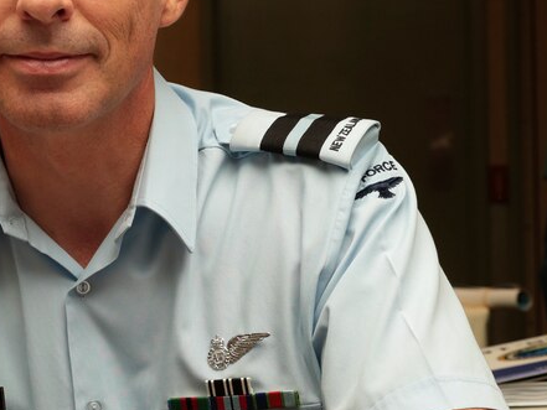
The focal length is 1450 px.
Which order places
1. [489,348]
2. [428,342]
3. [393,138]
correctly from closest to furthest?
[428,342]
[489,348]
[393,138]

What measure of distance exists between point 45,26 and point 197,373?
0.34 meters

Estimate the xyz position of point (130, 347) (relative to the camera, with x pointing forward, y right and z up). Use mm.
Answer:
(1313, -130, -130)

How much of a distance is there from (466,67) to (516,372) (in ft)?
11.2

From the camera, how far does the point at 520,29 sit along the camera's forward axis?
507cm

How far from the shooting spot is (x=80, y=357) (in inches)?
51.3

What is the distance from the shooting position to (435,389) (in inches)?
46.5

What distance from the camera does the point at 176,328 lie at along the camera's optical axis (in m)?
1.31

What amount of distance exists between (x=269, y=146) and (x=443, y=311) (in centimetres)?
25

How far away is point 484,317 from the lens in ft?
7.62

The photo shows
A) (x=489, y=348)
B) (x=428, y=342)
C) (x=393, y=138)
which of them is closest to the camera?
(x=428, y=342)

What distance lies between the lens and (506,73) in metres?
5.11

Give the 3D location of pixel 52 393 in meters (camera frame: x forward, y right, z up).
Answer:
(1.31, -0.20, -0.17)

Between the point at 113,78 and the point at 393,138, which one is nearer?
the point at 113,78

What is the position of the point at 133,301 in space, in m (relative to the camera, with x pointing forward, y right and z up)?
(1.31, -0.13, -0.09)

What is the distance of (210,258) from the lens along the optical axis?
1.33 meters

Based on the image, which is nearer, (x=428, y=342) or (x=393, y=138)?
(x=428, y=342)

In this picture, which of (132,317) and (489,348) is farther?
(489,348)

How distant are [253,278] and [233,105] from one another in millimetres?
237

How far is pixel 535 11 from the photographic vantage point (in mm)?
5019

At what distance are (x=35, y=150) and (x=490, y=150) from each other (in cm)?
392

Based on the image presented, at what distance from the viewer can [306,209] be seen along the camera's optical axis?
133cm

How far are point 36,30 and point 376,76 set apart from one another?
13.2 ft
